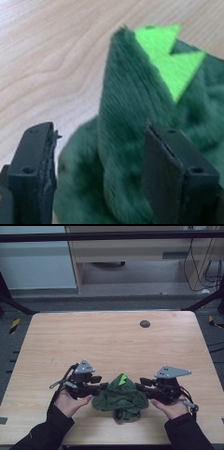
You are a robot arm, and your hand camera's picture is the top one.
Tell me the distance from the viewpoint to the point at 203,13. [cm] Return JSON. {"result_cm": 33}
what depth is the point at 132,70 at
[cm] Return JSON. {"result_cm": 14}
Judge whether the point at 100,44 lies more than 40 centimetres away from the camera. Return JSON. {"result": false}
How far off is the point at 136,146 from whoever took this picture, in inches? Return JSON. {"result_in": 5}
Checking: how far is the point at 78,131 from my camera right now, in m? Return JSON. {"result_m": 0.18}
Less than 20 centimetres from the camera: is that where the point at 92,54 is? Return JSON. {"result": false}
